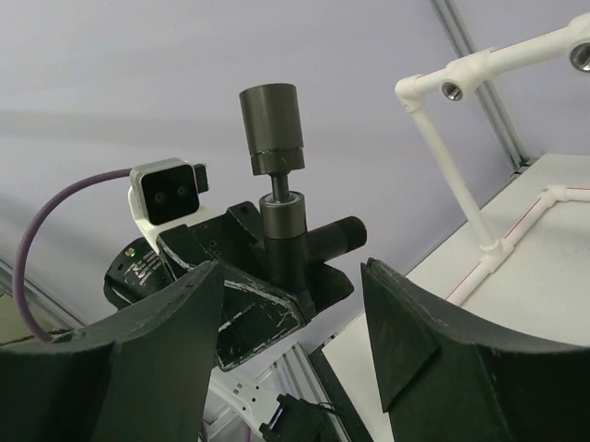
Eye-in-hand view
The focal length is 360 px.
the stubby cylinder located at (269, 105) span across (cm) ... 2.5
lens-to-stubby cylinder located at (269, 105) distance (cm) ... 16.2
longest side of the stubby cylinder located at (269, 105) (cm) ... 4.0
